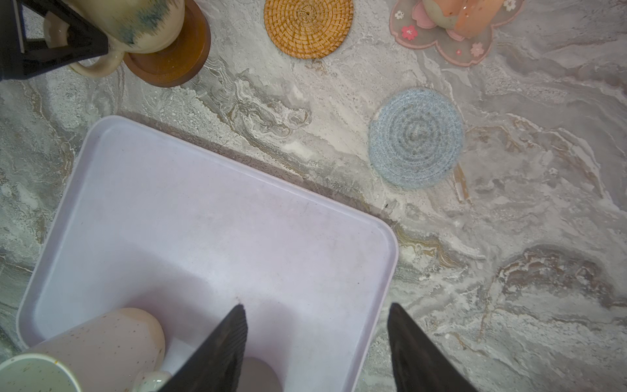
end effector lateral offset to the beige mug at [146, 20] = Left 15.1 centimeters.
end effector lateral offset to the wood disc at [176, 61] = Left 16.7 centimeters.
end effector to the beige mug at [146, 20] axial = 17.5 centimeters.
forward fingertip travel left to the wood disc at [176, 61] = 23.7 centimeters.
